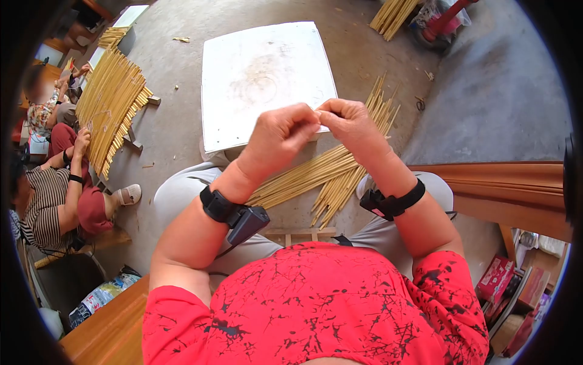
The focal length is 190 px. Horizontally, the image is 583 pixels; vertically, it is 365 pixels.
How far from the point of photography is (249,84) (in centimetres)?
49.3

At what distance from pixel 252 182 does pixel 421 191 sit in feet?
0.785

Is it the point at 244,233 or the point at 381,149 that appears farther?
the point at 244,233

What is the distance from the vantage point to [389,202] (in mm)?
251

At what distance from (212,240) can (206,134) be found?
1.177 ft

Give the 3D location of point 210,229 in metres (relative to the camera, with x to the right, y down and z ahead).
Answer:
(-0.115, 0.069, 0.238)

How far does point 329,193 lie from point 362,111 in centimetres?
53.0

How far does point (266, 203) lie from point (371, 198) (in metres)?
0.513

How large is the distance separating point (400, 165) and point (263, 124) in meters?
0.189

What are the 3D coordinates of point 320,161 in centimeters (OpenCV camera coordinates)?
(10.8, -7.2, 72.8)

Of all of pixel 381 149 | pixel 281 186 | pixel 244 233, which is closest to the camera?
pixel 381 149

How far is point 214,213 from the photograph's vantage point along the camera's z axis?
0.761 ft

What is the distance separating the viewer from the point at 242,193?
24.0 cm

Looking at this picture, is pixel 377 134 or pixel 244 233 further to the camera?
pixel 244 233

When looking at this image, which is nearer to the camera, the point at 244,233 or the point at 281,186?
the point at 244,233

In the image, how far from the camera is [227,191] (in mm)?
236

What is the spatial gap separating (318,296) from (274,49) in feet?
2.097

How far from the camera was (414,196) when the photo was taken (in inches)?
8.90

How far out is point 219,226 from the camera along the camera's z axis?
0.244 meters

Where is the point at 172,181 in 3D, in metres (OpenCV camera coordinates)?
(-0.222, 0.002, 0.293)

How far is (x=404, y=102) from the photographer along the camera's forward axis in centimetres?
75.4

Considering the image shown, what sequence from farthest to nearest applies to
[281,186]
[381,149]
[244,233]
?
[281,186] > [244,233] > [381,149]

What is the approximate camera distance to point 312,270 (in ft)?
0.746
